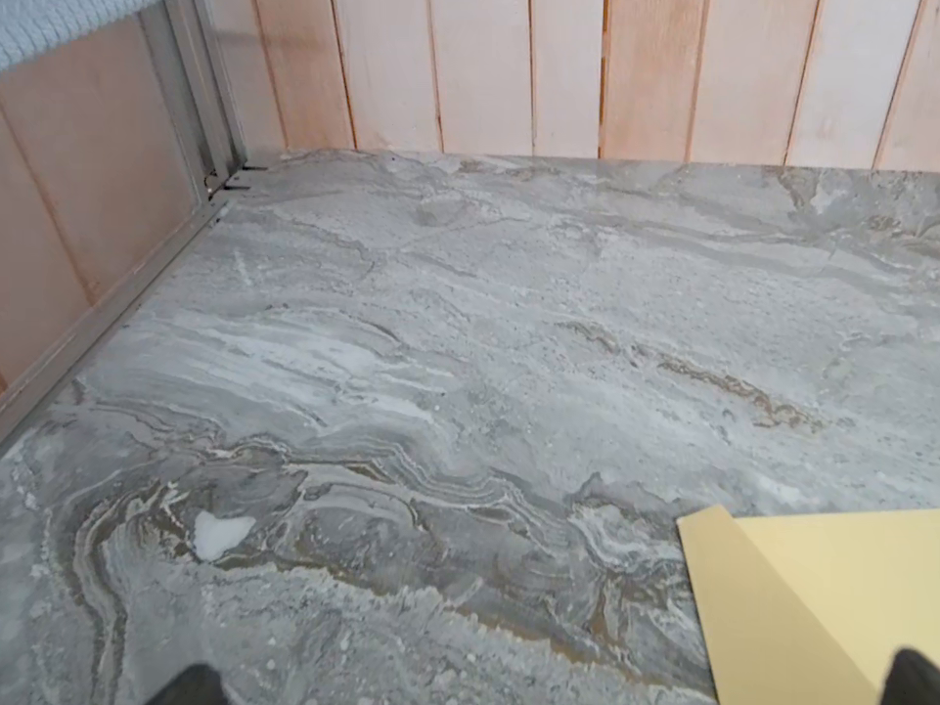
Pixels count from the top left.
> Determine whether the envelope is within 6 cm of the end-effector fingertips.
No
